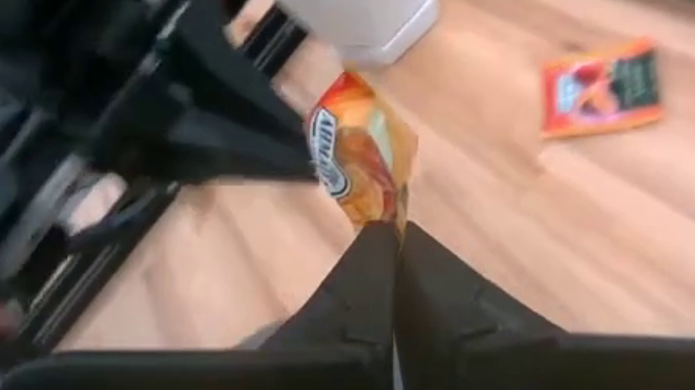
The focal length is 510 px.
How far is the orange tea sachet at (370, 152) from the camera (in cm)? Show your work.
Real span ~ 2.7 cm
Edge pixels: (329, 192), (403, 122)
Span in pixels = sqrt((403 - 329)**2 + (192 - 122)**2) = 102 px
Depth = focal length * real span / span in pixels = 510 * 2.7 / 102 = 13.5 cm
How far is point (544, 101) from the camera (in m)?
0.386
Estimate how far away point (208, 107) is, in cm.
20.9
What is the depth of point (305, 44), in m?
0.598
